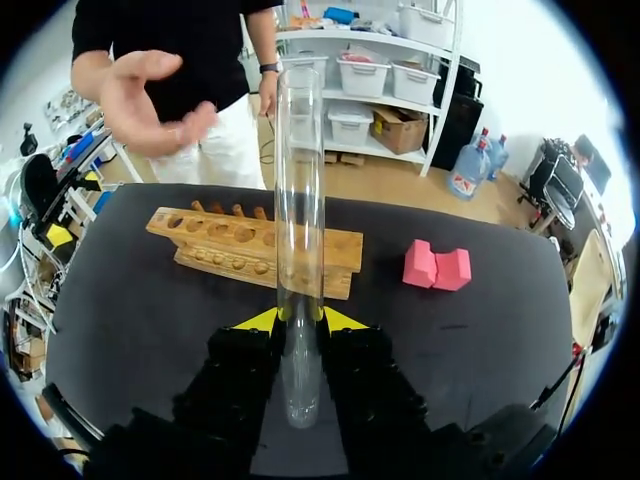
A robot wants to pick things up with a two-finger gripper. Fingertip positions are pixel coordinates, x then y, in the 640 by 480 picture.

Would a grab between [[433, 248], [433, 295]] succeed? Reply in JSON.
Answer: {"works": true}

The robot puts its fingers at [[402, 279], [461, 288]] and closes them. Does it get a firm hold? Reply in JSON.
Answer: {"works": true}

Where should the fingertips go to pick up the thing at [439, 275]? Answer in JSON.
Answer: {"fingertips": [[433, 249], [433, 294]]}

